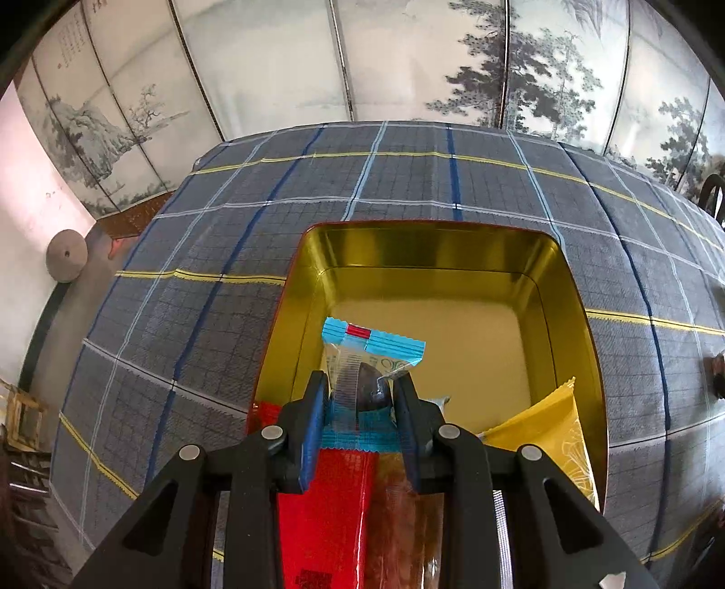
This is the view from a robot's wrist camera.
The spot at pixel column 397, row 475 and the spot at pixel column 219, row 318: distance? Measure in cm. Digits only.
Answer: 18.3
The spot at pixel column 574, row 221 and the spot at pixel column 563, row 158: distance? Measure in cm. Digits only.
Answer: 17.3
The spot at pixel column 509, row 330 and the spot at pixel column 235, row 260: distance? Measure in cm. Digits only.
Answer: 24.1
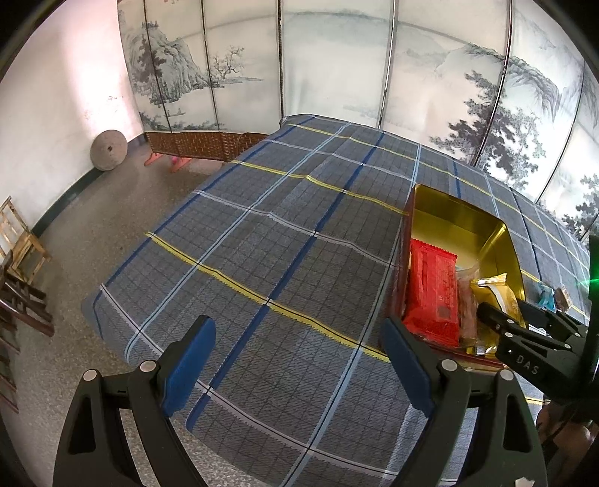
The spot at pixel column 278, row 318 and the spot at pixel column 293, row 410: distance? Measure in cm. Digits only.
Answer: 9.0
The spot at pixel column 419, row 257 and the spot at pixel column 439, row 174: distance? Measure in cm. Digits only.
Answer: 32.7
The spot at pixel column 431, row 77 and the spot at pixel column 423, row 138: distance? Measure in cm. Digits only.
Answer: 30.4
